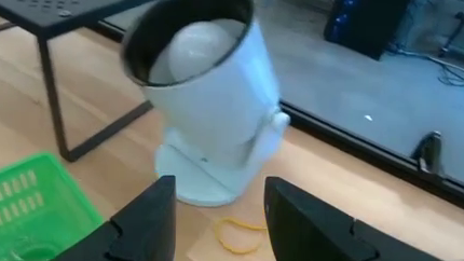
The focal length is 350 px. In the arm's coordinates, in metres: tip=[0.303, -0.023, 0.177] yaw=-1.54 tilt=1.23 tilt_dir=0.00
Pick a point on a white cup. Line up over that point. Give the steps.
White cup: pixel (209, 85)
Going straight down, the gripper lands: below the picture
Gap right in the picture ≈ 0.006 m
Gap up in the picture ≈ 0.130 m
Picture right, in the arm's axes = (cos(yaw), sin(yaw)) = (cos(-1.54), sin(-1.54)) = (0.031, -1.000)
Picture up, in the arm's axes = (-sin(yaw), cos(yaw)) = (1.000, 0.031)
Move = gap right * picture right + gap up * picture up = 0.006 * (0.031, -1.000) + 0.130 * (1.000, 0.031) = (0.130, -0.002) m
Target = tip + move = (0.303, -0.023) + (0.130, -0.002) = (0.433, -0.025) m
Length of the move = sqrt(0.130^2 + (-0.002)^2) = 0.130 m
Lined up before the move (within 0.02 m)? 0.130 >= 0.02, so no
